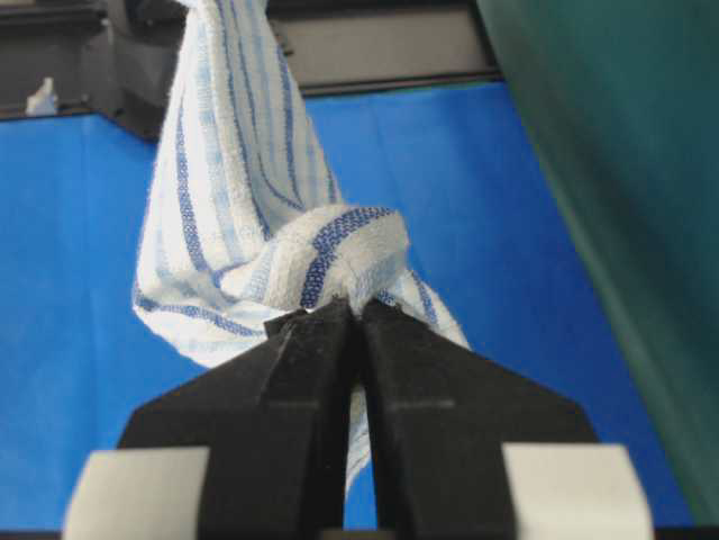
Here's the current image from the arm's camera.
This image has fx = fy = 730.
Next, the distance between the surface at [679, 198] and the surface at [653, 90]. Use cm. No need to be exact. 9 cm
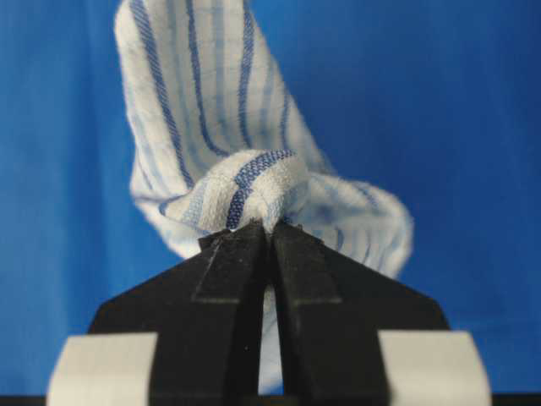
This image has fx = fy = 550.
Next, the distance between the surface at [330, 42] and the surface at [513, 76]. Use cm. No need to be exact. 13 cm
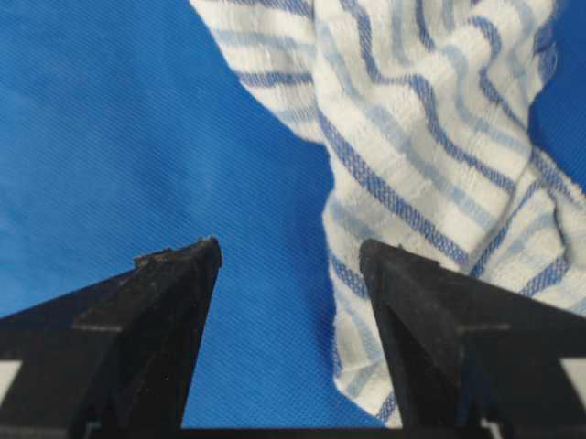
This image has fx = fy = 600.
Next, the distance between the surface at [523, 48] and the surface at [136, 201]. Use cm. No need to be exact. 14 cm
